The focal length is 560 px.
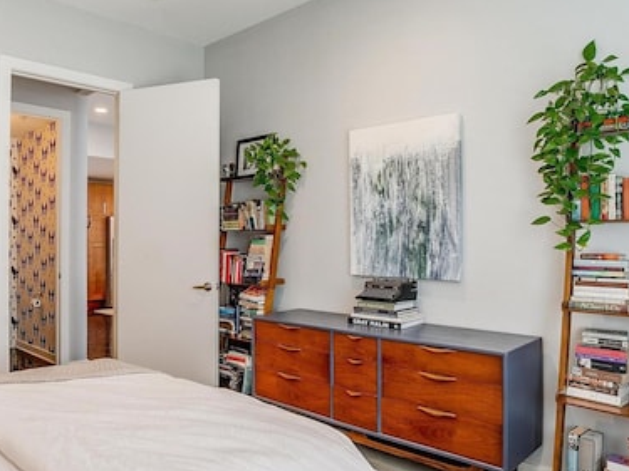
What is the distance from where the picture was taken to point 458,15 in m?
3.02

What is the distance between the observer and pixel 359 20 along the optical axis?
3.41 metres

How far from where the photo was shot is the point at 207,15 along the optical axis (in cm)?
380

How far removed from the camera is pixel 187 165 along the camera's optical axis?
368 centimetres

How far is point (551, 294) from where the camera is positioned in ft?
8.90

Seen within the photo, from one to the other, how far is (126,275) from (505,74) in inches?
102

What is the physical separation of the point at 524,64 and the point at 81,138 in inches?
134

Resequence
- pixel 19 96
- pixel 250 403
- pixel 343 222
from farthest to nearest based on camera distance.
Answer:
pixel 19 96, pixel 343 222, pixel 250 403

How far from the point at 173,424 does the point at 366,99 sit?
2347 mm

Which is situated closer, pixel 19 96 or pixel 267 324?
pixel 267 324

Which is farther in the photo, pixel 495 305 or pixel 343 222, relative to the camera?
pixel 343 222

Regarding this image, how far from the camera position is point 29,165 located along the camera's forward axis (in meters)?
5.23

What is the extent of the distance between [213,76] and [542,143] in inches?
102

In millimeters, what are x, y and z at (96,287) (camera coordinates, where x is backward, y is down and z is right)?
(-7614, 733, -3077)

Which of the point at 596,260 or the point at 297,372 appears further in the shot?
the point at 297,372

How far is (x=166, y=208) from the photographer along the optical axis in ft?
12.1

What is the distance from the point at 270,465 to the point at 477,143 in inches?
82.1

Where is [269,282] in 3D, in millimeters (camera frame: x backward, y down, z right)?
(-3600, 304, -300)

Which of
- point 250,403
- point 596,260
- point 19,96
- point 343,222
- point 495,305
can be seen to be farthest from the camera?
point 19,96

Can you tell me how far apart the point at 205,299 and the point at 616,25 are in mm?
2639

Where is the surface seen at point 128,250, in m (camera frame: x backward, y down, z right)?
(-3.70, 0.10, -1.27)

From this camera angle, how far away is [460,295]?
9.84 feet

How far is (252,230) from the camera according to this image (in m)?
3.79
